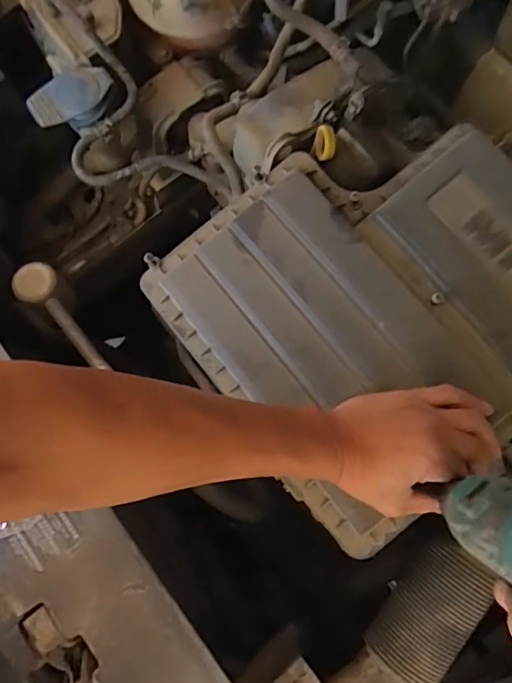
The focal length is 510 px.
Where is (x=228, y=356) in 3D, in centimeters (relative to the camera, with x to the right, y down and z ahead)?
(-2.4, 1.5, 49.1)

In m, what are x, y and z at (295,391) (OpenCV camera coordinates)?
(0.039, 0.046, 0.469)

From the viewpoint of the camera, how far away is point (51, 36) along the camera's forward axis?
1.962 ft

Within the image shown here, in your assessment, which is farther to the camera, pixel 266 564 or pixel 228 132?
pixel 266 564

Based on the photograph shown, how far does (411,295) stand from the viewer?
18.19 inches

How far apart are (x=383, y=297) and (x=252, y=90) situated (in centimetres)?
29.9

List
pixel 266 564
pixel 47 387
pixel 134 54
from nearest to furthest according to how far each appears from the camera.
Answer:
pixel 47 387
pixel 134 54
pixel 266 564

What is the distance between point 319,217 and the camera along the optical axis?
1.577 feet

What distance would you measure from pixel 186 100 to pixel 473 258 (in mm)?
423

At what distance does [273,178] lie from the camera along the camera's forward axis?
510 millimetres

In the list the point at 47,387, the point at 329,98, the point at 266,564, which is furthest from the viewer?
the point at 266,564

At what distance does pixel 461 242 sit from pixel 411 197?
0.06m

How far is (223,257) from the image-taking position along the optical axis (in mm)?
502

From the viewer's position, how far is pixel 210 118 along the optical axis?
1.857ft

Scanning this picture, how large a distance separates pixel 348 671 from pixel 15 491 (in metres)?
0.39

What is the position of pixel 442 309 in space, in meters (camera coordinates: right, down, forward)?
(0.170, -0.029, 0.455)

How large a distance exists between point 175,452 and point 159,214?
0.58m

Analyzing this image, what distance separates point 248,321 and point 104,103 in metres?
0.33

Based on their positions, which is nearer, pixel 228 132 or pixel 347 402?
pixel 347 402

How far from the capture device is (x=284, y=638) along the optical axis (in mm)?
528

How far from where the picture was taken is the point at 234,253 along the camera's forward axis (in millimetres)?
500

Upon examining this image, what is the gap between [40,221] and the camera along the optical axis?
0.81 meters

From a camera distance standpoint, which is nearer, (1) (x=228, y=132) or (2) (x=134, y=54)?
(1) (x=228, y=132)
